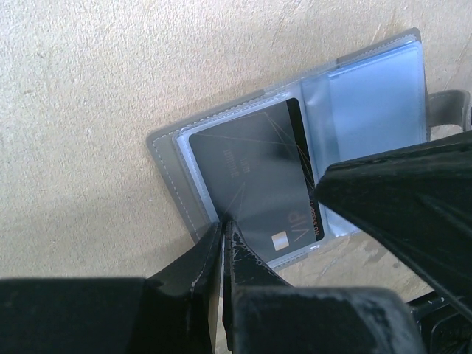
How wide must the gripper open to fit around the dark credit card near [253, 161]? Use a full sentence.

Measured across, the dark credit card near [253, 161] comes to 5.6 cm.

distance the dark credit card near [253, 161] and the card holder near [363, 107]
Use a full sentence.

Going straight from the dark credit card near [253, 161] to the card holder near [363, 107] covers 6.7 cm.

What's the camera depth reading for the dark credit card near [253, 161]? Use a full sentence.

From the viewpoint of this photo, the dark credit card near [253, 161] is 14.5 cm away.

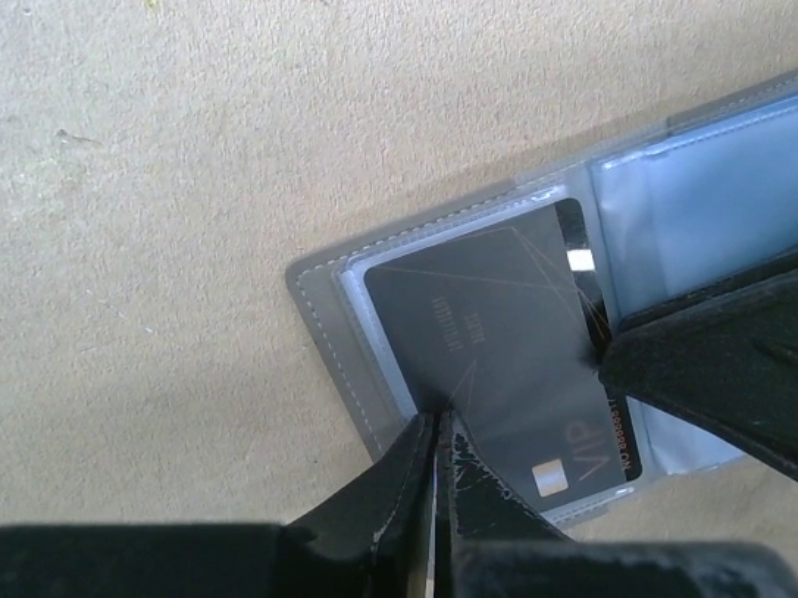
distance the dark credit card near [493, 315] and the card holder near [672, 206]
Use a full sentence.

Going straight from the dark credit card near [493, 315] to the card holder near [672, 206] covers 5.5 cm.

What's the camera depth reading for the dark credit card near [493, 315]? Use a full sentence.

From the viewpoint of this photo, the dark credit card near [493, 315] is 14.7 cm away.

